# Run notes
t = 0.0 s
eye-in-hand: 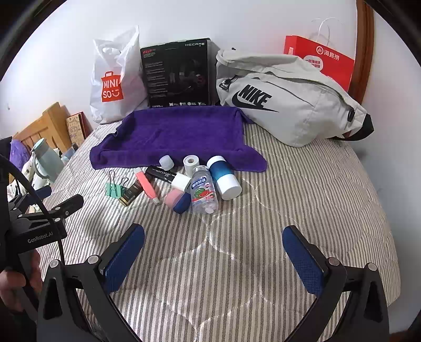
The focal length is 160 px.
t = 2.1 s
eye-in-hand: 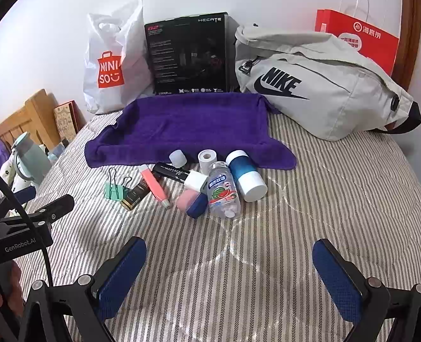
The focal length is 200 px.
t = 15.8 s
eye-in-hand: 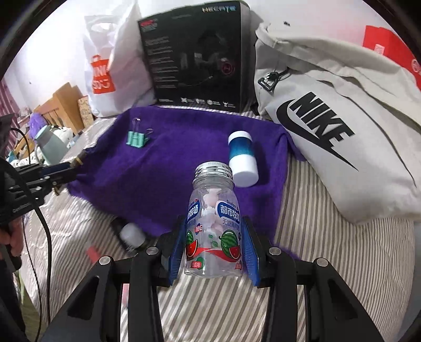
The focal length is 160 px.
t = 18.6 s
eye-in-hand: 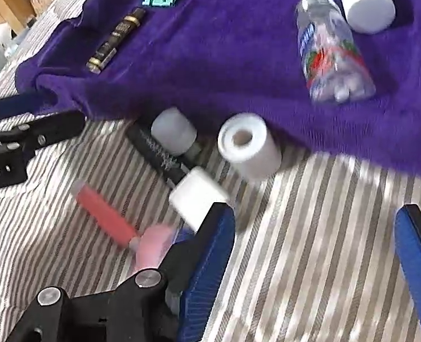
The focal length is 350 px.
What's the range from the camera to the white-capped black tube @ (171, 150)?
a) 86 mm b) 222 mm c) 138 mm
b

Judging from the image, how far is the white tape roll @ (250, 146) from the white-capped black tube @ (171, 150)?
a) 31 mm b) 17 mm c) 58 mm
c

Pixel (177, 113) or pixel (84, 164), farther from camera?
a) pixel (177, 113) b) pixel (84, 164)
b

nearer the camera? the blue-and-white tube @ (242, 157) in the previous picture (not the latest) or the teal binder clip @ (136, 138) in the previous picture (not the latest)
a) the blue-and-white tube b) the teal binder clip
a

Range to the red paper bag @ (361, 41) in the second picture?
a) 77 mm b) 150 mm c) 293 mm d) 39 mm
c

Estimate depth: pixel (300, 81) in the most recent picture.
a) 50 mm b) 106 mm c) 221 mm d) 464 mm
c

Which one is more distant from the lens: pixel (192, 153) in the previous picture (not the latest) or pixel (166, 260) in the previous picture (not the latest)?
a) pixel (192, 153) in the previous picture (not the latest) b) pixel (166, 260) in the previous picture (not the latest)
a

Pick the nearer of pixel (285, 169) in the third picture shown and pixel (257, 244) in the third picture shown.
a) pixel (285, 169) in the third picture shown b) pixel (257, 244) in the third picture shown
b

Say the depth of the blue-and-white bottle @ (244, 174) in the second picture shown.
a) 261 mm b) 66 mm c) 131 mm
a

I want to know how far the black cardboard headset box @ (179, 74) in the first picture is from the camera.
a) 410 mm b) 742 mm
a

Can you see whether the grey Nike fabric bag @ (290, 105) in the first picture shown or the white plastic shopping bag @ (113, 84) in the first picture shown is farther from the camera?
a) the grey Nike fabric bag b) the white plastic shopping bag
b

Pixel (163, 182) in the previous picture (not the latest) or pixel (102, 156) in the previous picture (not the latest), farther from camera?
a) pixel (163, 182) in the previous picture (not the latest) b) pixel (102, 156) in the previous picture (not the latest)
b

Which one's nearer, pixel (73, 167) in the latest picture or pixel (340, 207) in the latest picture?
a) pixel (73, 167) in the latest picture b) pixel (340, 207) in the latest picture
b

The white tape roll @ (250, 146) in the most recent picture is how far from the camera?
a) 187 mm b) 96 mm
a

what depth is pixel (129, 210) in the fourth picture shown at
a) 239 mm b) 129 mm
a

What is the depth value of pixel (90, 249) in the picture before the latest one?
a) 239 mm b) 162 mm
b

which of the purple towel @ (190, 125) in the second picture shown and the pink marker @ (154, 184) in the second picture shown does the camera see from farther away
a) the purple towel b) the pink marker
a

